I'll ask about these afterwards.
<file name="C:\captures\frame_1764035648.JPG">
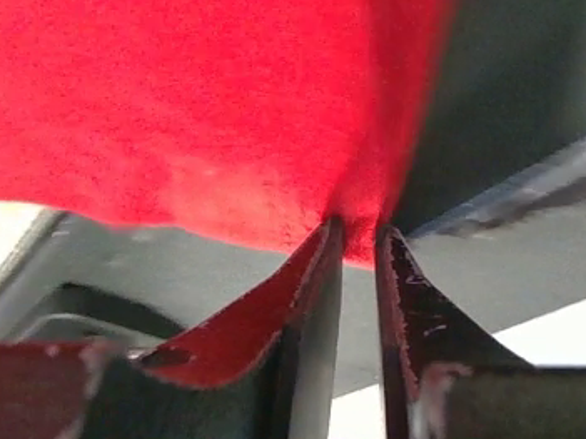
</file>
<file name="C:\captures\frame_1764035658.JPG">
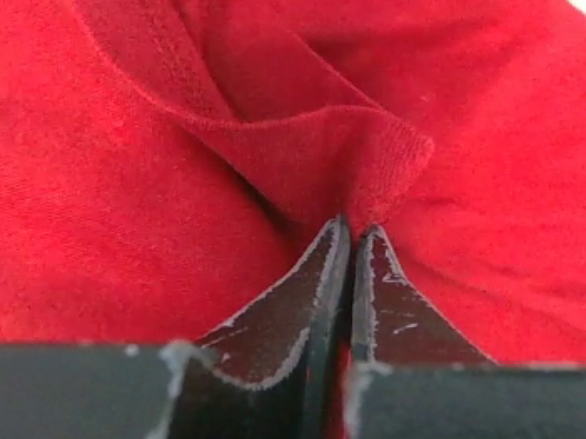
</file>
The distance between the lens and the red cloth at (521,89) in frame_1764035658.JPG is 18.6 cm.
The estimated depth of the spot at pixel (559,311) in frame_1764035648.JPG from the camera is 17.8 cm.
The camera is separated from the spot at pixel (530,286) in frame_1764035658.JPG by 20.8 cm.
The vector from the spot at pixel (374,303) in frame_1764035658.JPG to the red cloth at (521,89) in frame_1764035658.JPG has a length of 11.8 cm.
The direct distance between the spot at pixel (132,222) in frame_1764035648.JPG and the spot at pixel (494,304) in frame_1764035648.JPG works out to 9.8 cm.
